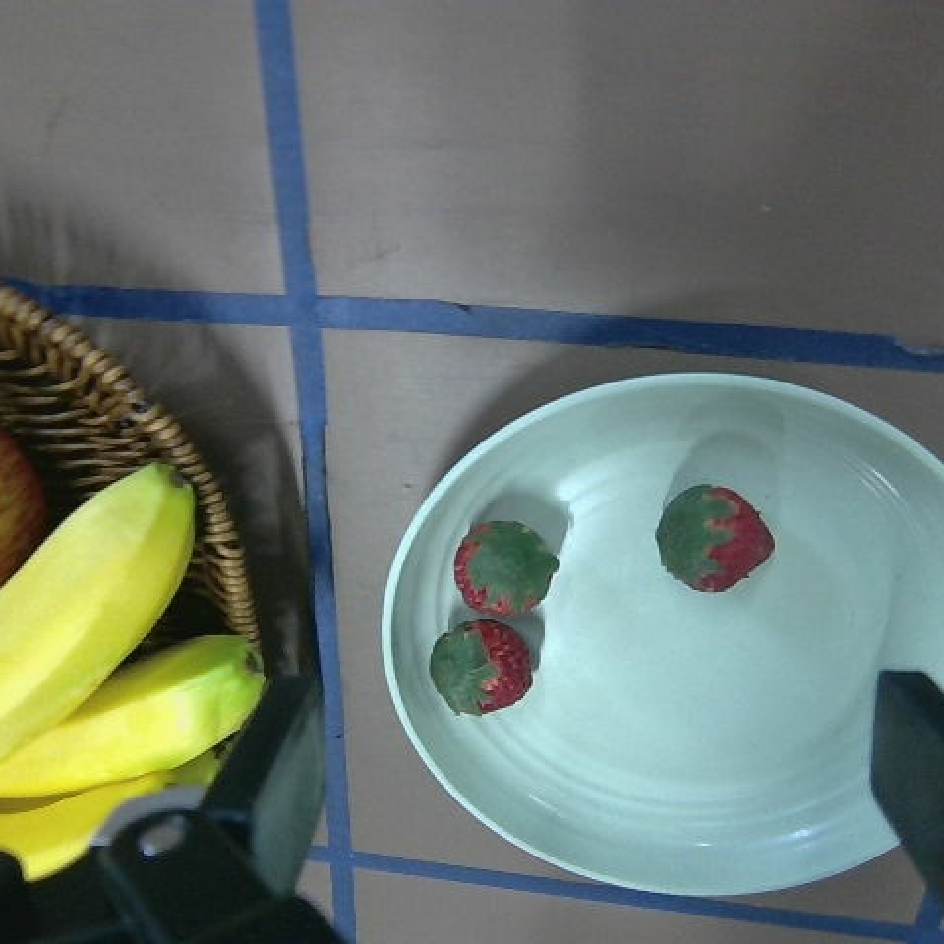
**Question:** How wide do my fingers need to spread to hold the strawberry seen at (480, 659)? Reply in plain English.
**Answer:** Looks like 3.2 centimeters.

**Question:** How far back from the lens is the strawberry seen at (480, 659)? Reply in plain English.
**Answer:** Roughly 29.3 centimeters from the viewpoint.

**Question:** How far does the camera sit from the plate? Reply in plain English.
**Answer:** Somewhere near 32.7 centimeters.

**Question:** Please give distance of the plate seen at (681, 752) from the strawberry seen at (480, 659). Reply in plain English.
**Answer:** Around 8.8 centimeters, point to point.

